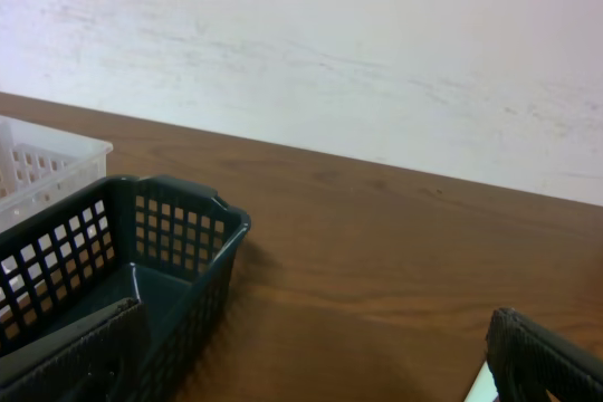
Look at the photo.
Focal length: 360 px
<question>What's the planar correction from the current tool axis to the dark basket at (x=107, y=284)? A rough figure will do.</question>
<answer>18 cm left / 12 cm down.</answer>
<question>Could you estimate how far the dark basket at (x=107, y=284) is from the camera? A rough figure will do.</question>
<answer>30 cm.</answer>
